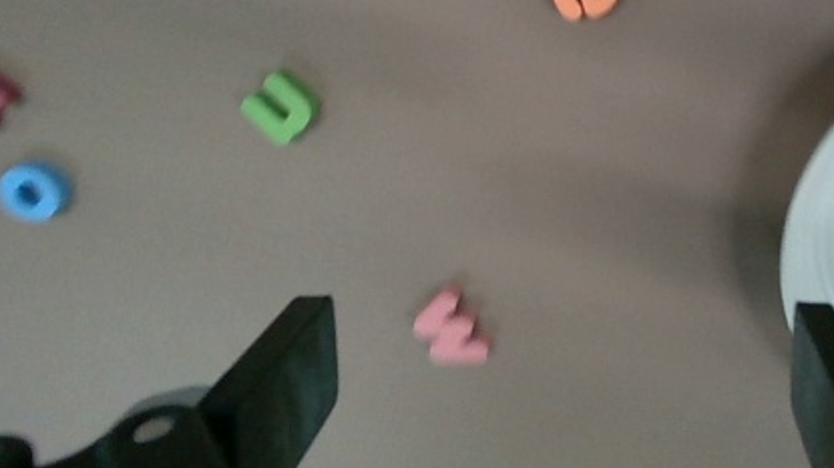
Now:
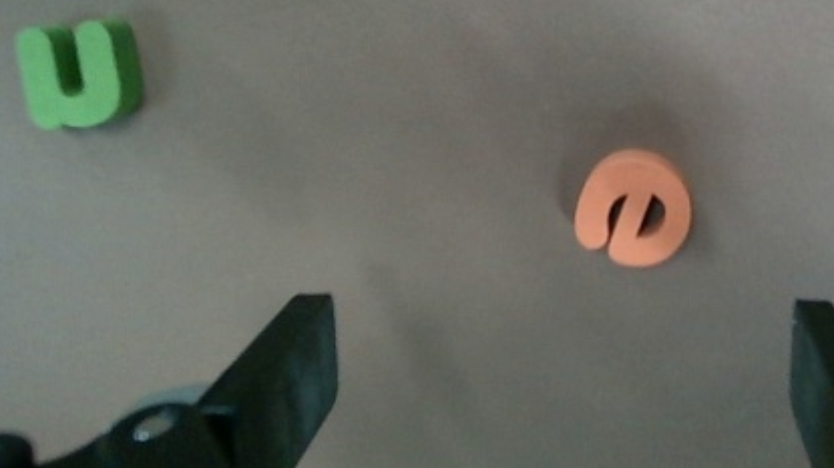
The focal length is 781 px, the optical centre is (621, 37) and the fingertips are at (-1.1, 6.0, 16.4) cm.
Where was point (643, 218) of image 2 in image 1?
out of view
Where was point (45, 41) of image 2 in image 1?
[256, 100]
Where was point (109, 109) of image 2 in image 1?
[307, 115]
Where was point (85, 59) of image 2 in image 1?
[280, 97]
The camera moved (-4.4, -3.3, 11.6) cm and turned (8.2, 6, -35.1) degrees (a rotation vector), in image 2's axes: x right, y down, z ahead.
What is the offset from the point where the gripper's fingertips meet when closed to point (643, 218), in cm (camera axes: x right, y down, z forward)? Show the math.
Same point in image 1: out of view, so can't triangulate
Estimated depth ~ 17.9 cm
Right of the camera = (x - centre x) * depth / focal length = (643 - 621) * 17.9 / 781 = 0.5 cm
Down from the camera = (y - centre y) * depth / focal length = (218 - 37) * 17.9 / 781 = 4.1 cm
From the fingertips = (right, down, depth) - fingertips = (0.5, 4.1, 17.9) - (-1.1, 6.0, 16.4) = (1.6, -1.9, 1.5) cm
Would closing now pinch that exact spot? no
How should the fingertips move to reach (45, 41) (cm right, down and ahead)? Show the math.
Same point in image 1: (256, 100)
Lens distortion: small
With the camera's turn undone = (256, 100) rotated by (-8.2, -6, 35.1) degrees = (154, -48)
Shift in x = 154 - 45 = 109 px
Pixels from centre = 154 - 621 = -467 px
Depth = (focal length * move right - pixels from centre * move ahead) / shift = (781 * (-4.4) - (-467) * 11.6) / 109 = (-3436.4 - (-5417.2)) / 109 = 1980.8 / 109 = 18.2 cm
Right of the camera ~ -13.6 cm
Down from the camera ~ 0.1 cm
From the fingertips = (right, down, depth) - fingertips = (-13.6, 0.1, 18.2) - (-1.1, 6.0, 16.4) = (-12.5, -5.9, 1.8) cm
Would closing now pinch that exact spot? no
